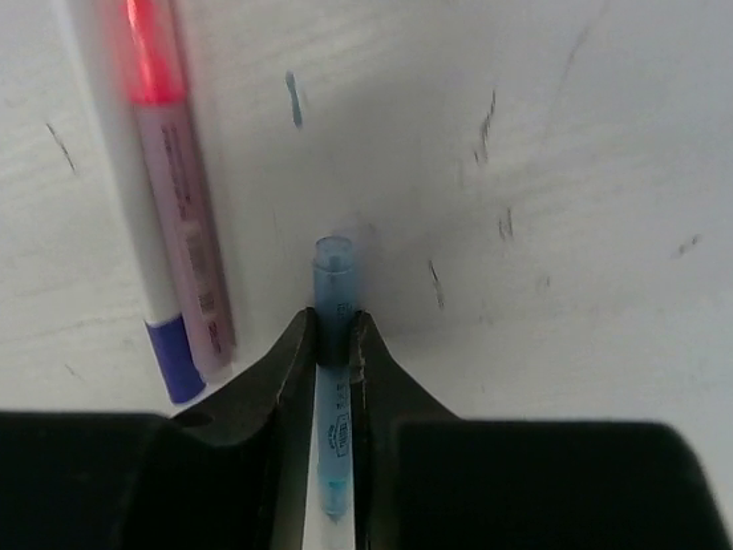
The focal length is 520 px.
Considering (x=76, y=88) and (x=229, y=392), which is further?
(x=76, y=88)

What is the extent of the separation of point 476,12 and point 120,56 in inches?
3.09

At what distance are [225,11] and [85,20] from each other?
30mm

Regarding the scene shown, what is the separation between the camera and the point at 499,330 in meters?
0.15

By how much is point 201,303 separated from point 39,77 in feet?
0.22

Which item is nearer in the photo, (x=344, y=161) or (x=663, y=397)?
(x=344, y=161)

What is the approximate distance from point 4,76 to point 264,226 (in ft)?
0.24

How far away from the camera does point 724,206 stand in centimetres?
12.6

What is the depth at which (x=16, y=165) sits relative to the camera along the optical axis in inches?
5.32

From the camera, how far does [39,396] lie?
0.18 m

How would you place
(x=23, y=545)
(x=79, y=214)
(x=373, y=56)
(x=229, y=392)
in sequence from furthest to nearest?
(x=79, y=214) → (x=373, y=56) → (x=229, y=392) → (x=23, y=545)

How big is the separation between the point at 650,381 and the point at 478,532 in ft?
0.47

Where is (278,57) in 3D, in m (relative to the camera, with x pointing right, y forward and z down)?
(-0.020, 0.117, -0.050)

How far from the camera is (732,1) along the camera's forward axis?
0.10m

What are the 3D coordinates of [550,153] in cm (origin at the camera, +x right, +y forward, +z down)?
(4.3, 12.3, -2.9)

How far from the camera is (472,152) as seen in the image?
0.408 ft

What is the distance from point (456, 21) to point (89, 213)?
10.6cm

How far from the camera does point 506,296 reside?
0.467 ft

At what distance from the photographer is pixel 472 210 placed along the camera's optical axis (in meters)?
0.13

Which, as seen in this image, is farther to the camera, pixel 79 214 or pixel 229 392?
pixel 79 214

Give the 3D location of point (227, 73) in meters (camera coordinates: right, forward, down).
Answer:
(-0.032, 0.120, -0.047)

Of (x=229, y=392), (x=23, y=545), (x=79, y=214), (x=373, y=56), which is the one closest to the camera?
(x=23, y=545)

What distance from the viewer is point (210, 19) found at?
114 mm
